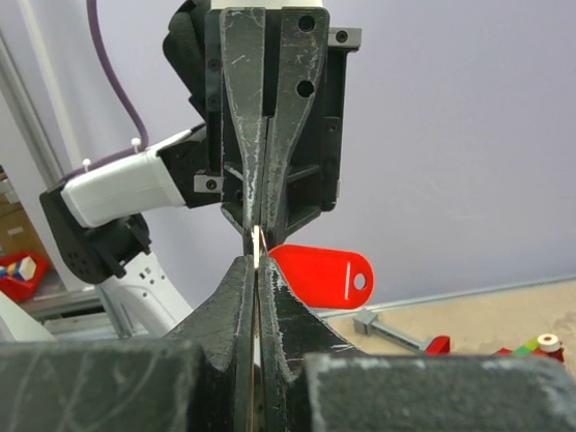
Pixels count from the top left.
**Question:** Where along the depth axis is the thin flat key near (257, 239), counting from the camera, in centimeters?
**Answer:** I'd estimate 15.8 cm.

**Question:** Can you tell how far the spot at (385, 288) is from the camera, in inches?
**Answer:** It's roughly 35.6 in from the lens.

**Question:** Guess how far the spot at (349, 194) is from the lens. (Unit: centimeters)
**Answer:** 81.2 cm, roughly.

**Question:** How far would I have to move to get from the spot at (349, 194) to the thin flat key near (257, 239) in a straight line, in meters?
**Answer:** Somewhere around 0.666 m.

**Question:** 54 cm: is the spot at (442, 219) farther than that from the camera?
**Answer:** yes

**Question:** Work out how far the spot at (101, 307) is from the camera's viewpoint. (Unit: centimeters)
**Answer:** It's about 101.5 cm away.

